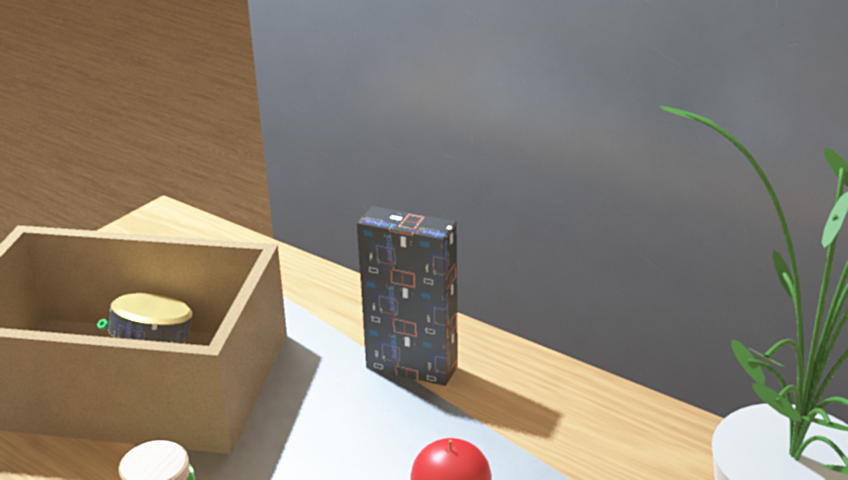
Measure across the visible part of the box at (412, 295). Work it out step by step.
True size ≈ 10.0 cm
Edge pixels: (361, 296), (456, 295)
Size in pixels = √((456 - 361)² + (296 - 295)²) = 95 px
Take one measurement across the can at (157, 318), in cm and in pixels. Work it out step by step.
True size ≈ 8.2 cm
Edge pixels: (110, 314), (190, 321)
Size in pixels = √((190 - 110)² + (321 - 314)²) = 80 px
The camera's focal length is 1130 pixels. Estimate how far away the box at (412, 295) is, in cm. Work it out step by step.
Distance from the camera = focal length · true size / size in pixels = 1130 · 10.0 / 95 = 118.9 cm
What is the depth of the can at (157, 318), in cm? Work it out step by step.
Distance from the camera = focal length · true size / size in pixels = 1130 · 8.2 / 80 = 115.8 cm
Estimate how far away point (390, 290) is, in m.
1.151
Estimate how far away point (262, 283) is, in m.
1.166
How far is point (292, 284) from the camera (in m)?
1.364
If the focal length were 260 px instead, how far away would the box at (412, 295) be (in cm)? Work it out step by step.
Distance from the camera = focal length · true size / size in pixels = 260 · 10.0 / 95 = 27.4 cm
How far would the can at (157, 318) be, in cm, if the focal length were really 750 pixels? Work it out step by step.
Distance from the camera = focal length · true size / size in pixels = 750 · 8.2 / 80 = 76.9 cm
